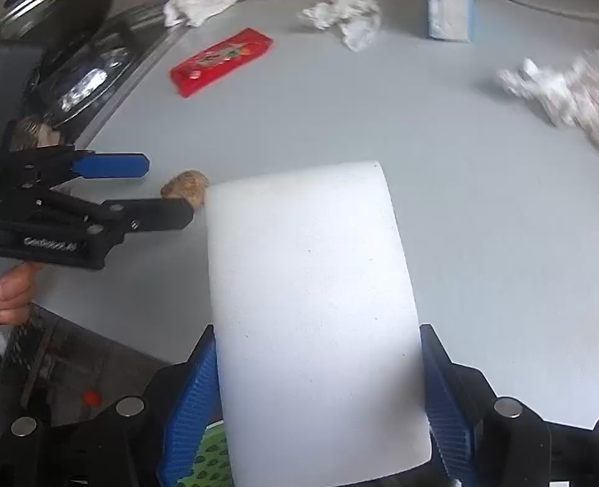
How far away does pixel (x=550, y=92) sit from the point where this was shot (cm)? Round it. 21cm or so.
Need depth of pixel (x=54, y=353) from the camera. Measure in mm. Around 1157mm.
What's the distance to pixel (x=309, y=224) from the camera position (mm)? Looks like 124mm.
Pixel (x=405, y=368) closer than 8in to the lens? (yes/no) yes
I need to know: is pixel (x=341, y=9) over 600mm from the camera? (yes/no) no
